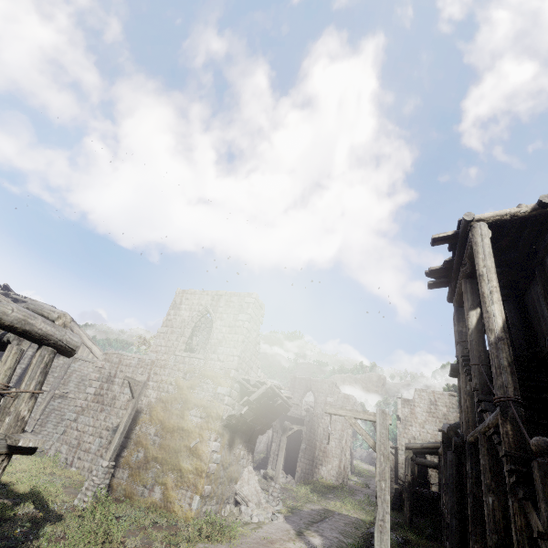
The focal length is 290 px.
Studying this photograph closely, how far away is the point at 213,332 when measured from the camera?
685 inches

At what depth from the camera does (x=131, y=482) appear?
13.9 meters

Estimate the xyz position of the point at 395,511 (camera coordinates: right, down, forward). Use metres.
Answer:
(10.11, 19.91, 24.94)

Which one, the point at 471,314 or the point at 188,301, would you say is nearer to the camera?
the point at 471,314

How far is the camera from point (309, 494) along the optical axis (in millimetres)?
23317

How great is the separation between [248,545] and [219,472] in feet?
12.5

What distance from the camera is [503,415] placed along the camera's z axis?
19.7 ft

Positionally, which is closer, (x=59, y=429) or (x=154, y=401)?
(x=154, y=401)

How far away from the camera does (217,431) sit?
14263 mm

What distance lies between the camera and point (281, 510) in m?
17.5

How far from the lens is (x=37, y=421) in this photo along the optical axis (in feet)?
71.0

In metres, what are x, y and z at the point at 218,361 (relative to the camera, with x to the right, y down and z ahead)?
(-3.13, 4.90, 16.33)

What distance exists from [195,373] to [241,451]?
529 centimetres

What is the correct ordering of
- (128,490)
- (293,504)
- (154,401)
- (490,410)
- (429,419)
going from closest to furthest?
(490,410) < (128,490) < (154,401) < (293,504) < (429,419)

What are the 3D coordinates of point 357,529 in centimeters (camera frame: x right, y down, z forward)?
(474, 1464, 1706)

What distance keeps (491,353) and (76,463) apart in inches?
824

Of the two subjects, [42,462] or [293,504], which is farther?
[293,504]

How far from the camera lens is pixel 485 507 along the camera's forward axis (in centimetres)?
716

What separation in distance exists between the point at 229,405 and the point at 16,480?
32.6 ft

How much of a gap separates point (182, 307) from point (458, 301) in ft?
50.6

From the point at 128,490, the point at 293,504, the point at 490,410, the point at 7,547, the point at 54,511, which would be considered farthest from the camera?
the point at 293,504

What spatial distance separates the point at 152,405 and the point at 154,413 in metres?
0.43

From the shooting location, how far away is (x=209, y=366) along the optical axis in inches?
641
